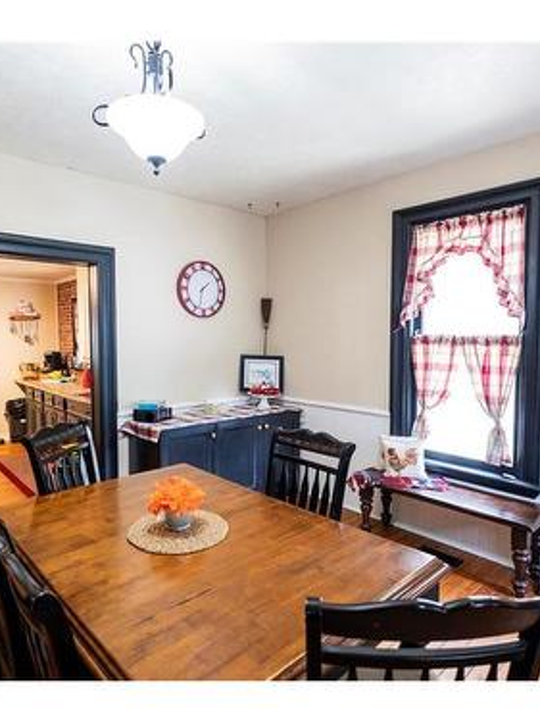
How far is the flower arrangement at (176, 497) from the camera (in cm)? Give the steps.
Edges: (148, 496), (205, 496)
True size ≈ 19.1 cm
Size in the image = 205 - 148 = 57 px
Focal length ≈ 430 px
Depth = focal length × true size / size in the image = 430 × 19.1 / 57 = 144.1 cm
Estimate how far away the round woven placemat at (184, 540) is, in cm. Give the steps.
Edges: (126, 538), (229, 529)
True size ≈ 35.4 cm
Size in the image = √((229 - 126)² + (538 - 529)²) = 103 px
Depth = focal length × true size / size in the image = 430 × 35.4 / 103 = 147.8 cm
